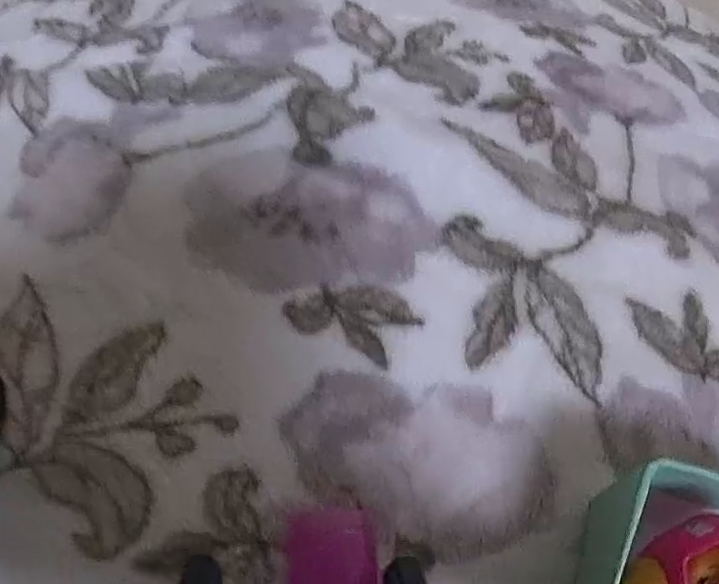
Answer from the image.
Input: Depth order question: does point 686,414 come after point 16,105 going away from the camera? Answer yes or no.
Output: no
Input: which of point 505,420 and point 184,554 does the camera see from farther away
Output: point 505,420
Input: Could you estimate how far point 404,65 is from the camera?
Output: about 22.6 centimeters
